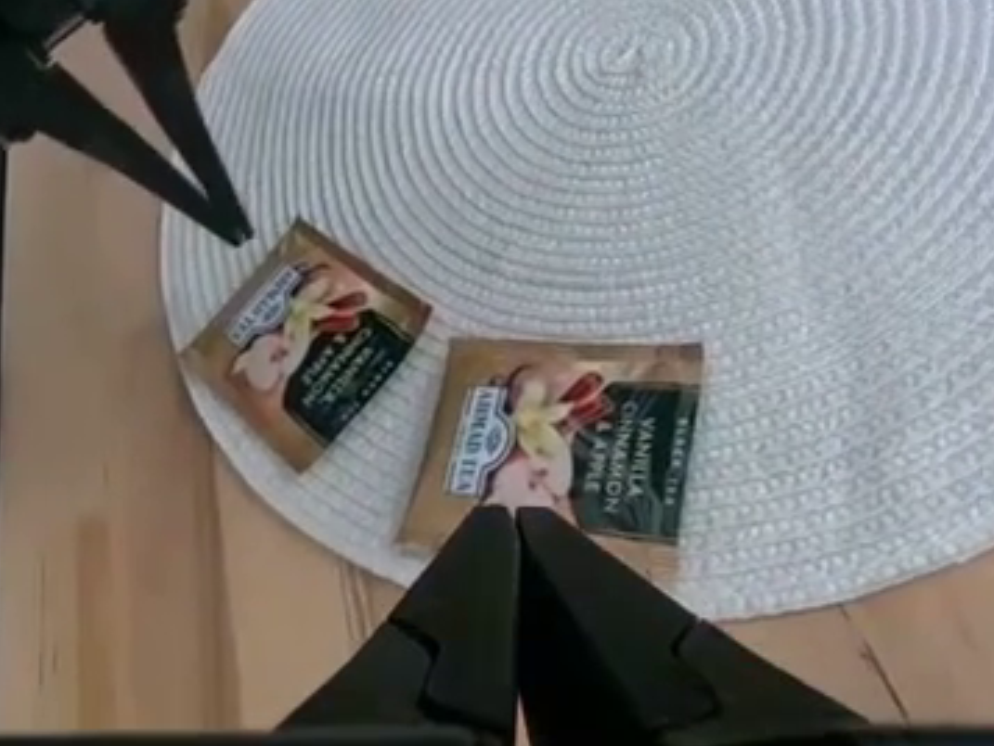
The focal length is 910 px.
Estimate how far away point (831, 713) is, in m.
0.060
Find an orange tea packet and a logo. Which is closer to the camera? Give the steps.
Orange tea packet: pixel (307, 338), depth ≈ 29.0 cm
Logo: pixel (483, 435), depth ≈ 25.3 cm
Comparison: 25.3 < 29.0
Answer: logo
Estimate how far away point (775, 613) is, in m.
0.206
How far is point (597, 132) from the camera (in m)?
0.287
